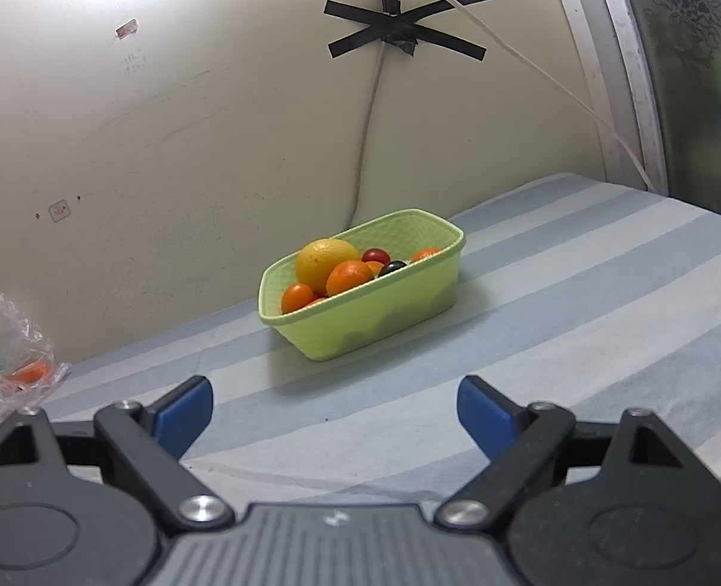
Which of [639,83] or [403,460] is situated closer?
[403,460]

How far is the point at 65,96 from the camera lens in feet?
1.458

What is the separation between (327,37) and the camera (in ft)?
1.545

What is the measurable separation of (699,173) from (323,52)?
51.9cm

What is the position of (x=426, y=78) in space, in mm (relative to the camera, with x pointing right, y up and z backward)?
(86, 267, -506)

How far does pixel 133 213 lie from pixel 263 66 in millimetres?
253

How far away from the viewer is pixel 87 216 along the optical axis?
0.511 meters

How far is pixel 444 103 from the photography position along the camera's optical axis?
0.521 metres

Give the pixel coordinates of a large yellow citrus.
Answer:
[326,260]

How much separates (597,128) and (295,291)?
1.653ft

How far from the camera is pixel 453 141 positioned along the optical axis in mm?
542

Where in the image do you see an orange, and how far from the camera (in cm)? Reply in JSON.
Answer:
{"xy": [30, 373], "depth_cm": 51.0}

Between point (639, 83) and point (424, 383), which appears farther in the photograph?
point (639, 83)

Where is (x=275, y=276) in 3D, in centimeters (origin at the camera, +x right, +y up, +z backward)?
(-8.7, 1.7, -45.2)

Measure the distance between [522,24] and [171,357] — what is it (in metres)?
0.619

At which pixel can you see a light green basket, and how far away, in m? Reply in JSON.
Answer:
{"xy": [391, 312], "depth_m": 0.336}

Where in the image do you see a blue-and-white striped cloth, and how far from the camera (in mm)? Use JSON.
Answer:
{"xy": [610, 312], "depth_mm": 269}

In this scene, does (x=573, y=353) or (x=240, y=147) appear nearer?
(x=573, y=353)

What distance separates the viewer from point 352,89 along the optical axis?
0.501 meters

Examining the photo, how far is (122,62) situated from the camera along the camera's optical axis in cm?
44.3

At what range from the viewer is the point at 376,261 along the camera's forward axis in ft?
1.375
